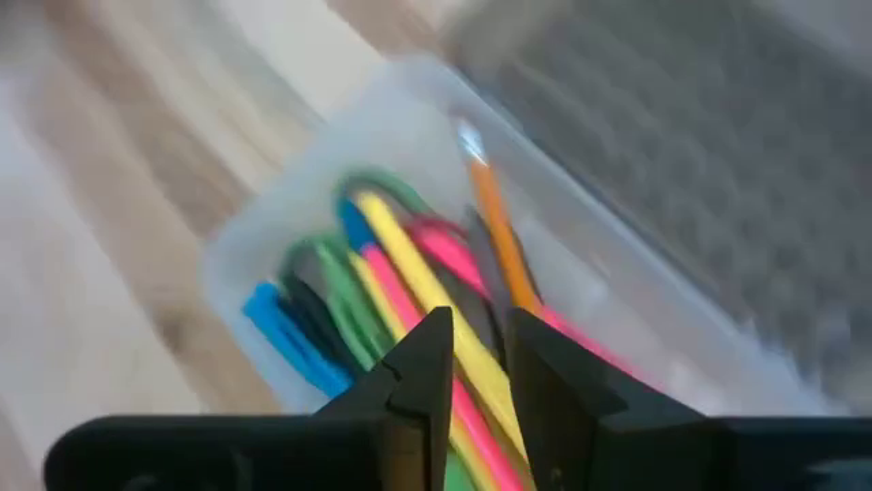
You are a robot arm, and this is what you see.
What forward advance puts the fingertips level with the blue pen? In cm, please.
Looks like 5.2 cm.
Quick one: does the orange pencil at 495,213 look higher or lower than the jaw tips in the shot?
In the shot, the orange pencil at 495,213 appears higher than the jaw tips.
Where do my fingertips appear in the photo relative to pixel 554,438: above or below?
In the photo, the fingertips are above pixel 554,438.
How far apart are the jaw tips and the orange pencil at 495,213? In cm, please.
8.5 cm away.
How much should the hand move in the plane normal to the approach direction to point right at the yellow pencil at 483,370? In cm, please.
Shift 0.6 cm right and 4.1 cm down.
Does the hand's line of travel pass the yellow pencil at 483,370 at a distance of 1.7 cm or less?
No.
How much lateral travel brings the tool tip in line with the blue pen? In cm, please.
Looks like 5.5 cm left.
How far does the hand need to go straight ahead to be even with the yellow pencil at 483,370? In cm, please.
About 3.7 cm.
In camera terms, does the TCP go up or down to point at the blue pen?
That's a move down.
